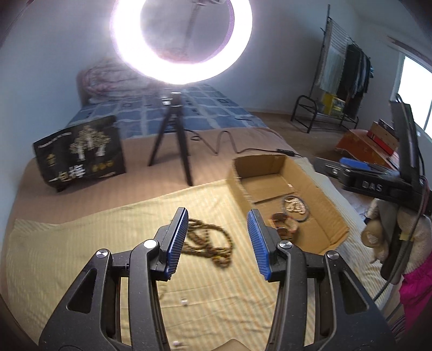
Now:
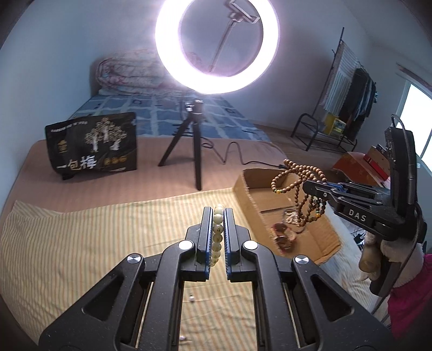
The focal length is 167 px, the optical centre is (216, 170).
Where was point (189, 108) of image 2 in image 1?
[167, 102]
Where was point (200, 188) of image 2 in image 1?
[191, 184]
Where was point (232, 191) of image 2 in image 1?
[225, 183]
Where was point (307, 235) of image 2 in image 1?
[312, 222]
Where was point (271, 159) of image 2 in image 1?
[267, 145]
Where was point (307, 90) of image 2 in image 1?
[301, 71]
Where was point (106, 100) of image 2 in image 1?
[96, 108]
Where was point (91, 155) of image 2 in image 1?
[78, 164]
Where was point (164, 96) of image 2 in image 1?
[155, 95]
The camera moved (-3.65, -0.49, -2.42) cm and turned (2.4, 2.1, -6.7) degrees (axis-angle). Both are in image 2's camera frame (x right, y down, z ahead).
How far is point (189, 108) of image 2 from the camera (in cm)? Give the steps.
Same point in image 1: (167, 102)
Lens distortion: too large to triangulate
Depth ≈ 31.4 cm
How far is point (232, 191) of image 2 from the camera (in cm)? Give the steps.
Same point in image 1: (225, 183)
Lens distortion: small
Without the rotation = (225, 183) rotated by (-2.4, -2.1, 6.7) degrees = (217, 191)
Parallax in x = 217 − 232 = -15 px
Pixels from centre = 217 − 216 = 1 px
Depth = (focal length × move right − pixels from centre × move ahead) / parallax = (167 × (-3.65) − 1 × (-2.42)) / (-15) = (-609.55 − (-2.42)) / (-15) = -607.13 / (-15) = 40.5 cm
